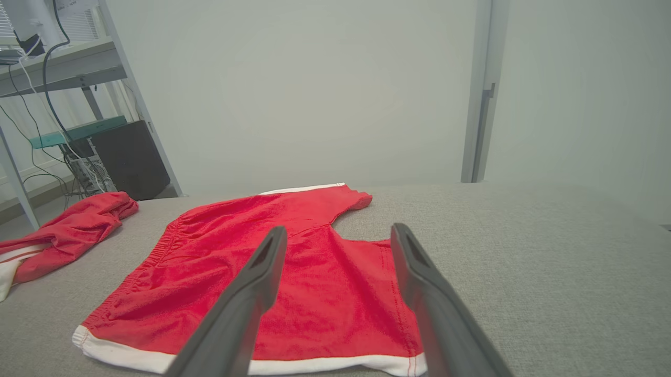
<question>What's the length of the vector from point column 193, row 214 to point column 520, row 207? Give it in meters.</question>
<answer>0.458 m</answer>
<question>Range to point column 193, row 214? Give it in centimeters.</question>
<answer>36.6 cm</answer>
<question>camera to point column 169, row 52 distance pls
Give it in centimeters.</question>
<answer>70.3 cm</answer>
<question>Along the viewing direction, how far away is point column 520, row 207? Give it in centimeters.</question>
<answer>35.0 cm</answer>
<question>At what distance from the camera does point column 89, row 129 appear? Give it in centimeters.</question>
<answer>115.5 cm</answer>
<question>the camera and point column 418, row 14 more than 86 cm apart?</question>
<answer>No</answer>
